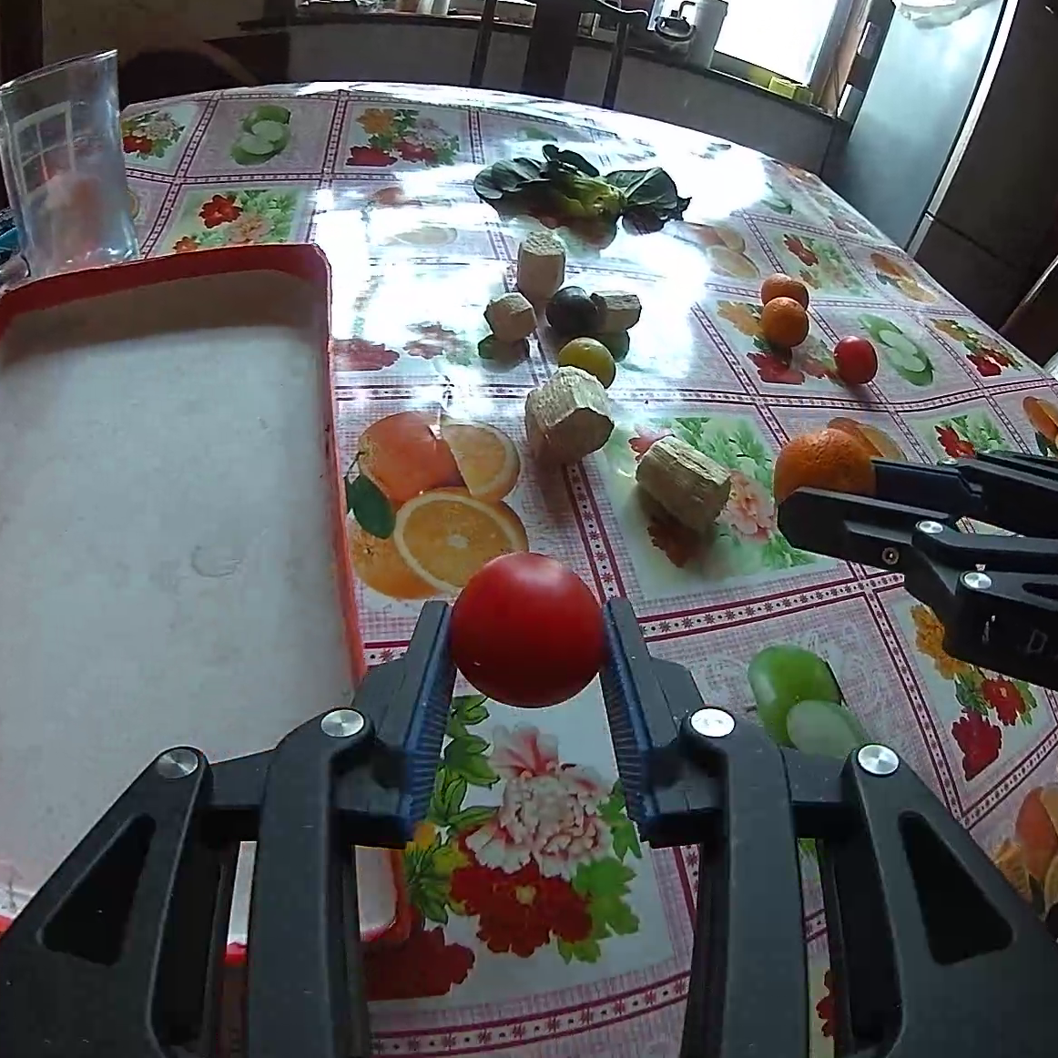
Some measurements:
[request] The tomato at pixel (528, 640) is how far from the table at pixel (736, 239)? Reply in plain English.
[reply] Straight-line distance, the table at pixel (736, 239) to the tomato at pixel (528, 640): 45.0 centimetres.
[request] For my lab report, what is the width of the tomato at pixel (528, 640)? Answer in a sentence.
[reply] From the image, the width of the tomato at pixel (528, 640) is estimated at 3.2 centimetres.
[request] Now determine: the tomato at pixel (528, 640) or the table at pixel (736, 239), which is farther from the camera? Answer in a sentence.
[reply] When the tomato at pixel (528, 640) and the table at pixel (736, 239) are compared by camera distance, the farther is the table.
